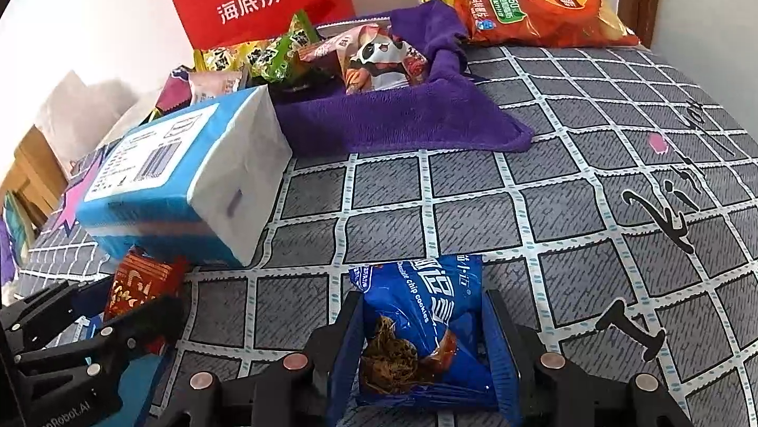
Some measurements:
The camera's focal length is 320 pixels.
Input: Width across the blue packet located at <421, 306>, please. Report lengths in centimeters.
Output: 4.0 cm
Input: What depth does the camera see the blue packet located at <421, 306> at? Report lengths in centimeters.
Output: 10.8 cm
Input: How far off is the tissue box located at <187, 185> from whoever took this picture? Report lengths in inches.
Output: 4.3 in
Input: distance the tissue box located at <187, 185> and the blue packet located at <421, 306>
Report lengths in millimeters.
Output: 108 mm
